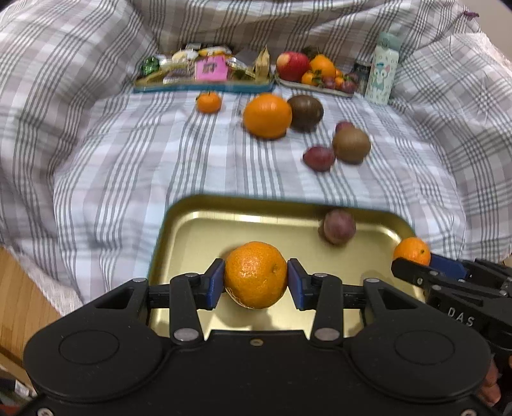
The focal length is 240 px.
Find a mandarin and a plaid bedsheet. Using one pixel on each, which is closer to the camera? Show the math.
Mandarin: at (255, 274), depth ≈ 13.1 cm
Plaid bedsheet: at (127, 154), depth ≈ 31.5 cm
Depths: 13.1 < 31.5
Closer to the camera: mandarin
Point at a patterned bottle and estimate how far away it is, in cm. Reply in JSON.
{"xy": [382, 69], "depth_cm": 44.6}
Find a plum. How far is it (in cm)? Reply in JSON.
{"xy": [319, 157], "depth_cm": 31.0}
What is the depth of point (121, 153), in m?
0.31
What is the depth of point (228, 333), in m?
0.06
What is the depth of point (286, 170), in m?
0.32
